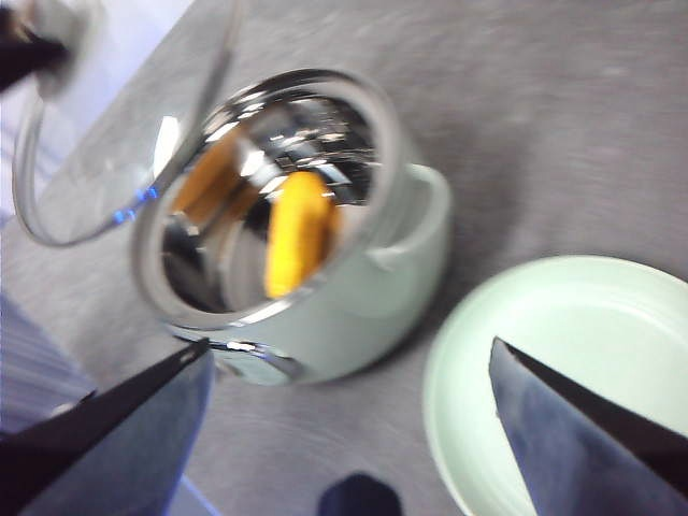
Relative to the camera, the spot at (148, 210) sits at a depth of 16.3 inches.
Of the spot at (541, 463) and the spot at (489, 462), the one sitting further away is the spot at (489, 462).
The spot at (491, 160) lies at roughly 17.7 inches from the camera.
